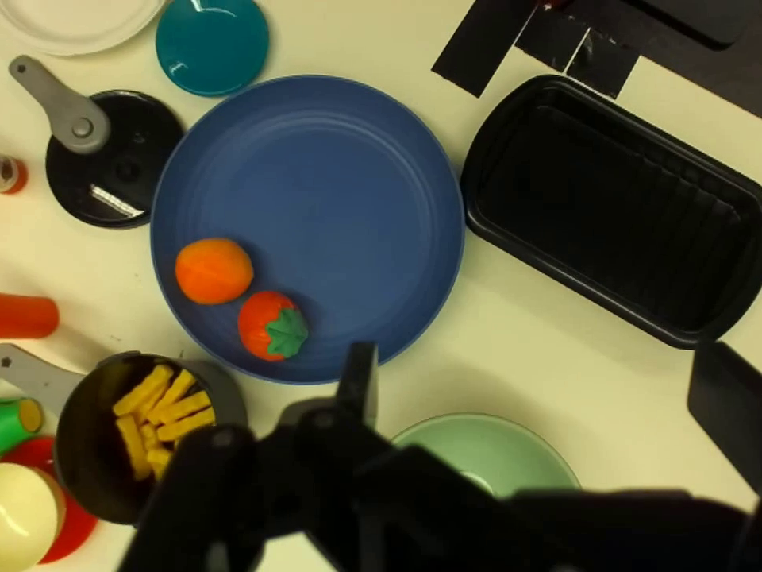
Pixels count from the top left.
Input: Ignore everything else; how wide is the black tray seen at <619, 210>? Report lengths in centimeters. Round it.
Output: about 15 centimeters
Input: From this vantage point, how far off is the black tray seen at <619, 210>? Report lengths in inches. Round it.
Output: about 20 inches
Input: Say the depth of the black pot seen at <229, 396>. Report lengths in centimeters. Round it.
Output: about 46 centimeters
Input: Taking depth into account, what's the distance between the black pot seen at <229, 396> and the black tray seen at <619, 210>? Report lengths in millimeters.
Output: about 358 millimeters
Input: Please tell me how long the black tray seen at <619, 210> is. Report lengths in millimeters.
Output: about 261 millimeters
